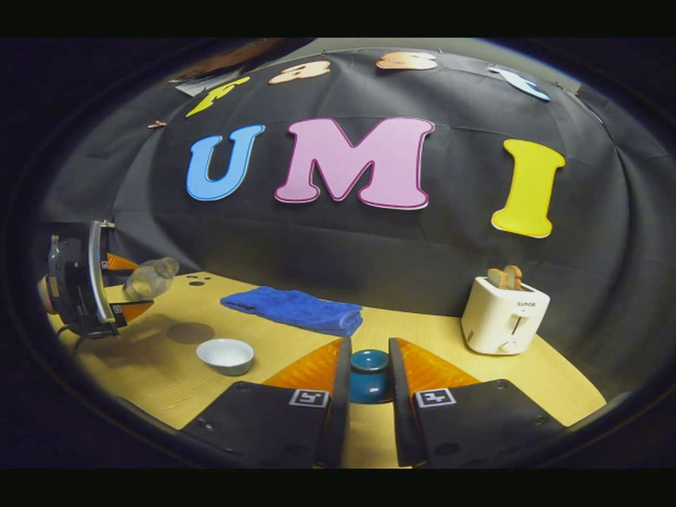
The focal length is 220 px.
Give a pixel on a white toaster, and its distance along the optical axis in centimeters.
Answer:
(505, 317), 25.2 centimeters

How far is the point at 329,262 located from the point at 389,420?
428mm

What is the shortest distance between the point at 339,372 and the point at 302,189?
0.490m

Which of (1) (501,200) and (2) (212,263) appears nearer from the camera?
(1) (501,200)

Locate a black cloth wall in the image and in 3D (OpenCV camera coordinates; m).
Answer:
(367, 260), at (0.071, 0.020, 0.506)

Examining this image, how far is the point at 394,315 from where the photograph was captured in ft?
1.630

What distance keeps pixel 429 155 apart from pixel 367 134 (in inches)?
6.15

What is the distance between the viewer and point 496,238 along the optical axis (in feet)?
1.280

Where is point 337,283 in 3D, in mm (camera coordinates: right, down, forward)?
(-2, 87, 546)

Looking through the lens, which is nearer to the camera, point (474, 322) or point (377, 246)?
point (474, 322)

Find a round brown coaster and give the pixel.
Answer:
(190, 332)

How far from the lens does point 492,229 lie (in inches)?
15.37

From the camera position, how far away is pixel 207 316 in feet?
1.264

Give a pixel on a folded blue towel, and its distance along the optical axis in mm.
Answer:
(293, 310), 473 mm

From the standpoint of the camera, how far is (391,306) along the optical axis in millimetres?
521

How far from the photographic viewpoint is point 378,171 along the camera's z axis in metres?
0.442

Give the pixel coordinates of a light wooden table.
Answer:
[410,330]

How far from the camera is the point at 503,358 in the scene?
9.98 inches

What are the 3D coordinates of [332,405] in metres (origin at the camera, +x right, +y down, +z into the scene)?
(-0.005, 0.065, 0.060)

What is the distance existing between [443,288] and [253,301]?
46.3 centimetres

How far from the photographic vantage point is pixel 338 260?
528 mm

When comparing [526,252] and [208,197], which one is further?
[208,197]

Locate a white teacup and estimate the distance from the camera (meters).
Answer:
(225, 355), 0.244 meters
